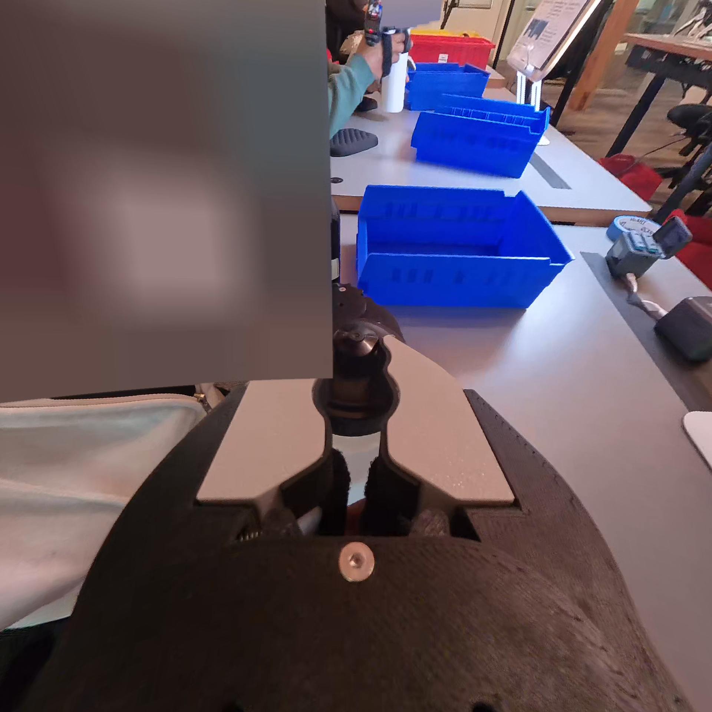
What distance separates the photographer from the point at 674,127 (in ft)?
10.823

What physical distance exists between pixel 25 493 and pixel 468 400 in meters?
0.244

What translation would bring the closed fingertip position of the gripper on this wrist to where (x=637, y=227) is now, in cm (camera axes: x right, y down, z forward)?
(59.8, -26.4, 48.8)

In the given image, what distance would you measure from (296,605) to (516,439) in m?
0.063

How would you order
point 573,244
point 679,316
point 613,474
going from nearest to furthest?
1. point 613,474
2. point 679,316
3. point 573,244

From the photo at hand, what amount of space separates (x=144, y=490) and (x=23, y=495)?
0.185 meters

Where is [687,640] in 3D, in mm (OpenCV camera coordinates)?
(273, 234, 246)

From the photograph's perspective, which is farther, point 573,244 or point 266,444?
point 573,244

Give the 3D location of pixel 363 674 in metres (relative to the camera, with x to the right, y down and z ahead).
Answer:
(0.001, 0.042, 0.039)

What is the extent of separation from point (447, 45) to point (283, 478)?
1995 mm

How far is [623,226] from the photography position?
0.625 m

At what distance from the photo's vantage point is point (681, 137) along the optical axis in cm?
289.2

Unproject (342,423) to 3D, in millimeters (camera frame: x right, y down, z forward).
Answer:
(-6, 29, 129)

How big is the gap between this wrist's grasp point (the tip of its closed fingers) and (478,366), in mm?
321

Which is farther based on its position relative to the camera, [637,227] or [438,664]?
[637,227]

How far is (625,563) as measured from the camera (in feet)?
0.911

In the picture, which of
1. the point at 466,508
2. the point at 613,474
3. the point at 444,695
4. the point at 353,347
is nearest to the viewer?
the point at 444,695

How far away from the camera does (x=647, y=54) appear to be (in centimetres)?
192.8

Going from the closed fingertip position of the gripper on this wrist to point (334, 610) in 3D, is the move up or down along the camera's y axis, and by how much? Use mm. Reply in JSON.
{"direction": "down", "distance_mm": 46}

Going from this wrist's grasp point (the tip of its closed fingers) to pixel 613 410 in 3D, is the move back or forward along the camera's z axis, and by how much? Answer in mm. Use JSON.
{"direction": "forward", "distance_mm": 233}

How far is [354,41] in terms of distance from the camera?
104.4 cm

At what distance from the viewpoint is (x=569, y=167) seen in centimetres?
78.6

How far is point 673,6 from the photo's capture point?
3.614m

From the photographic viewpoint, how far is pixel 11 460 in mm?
170

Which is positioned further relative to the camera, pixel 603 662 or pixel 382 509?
pixel 382 509

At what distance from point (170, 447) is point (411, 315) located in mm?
358

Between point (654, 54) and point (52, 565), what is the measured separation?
10.984 feet
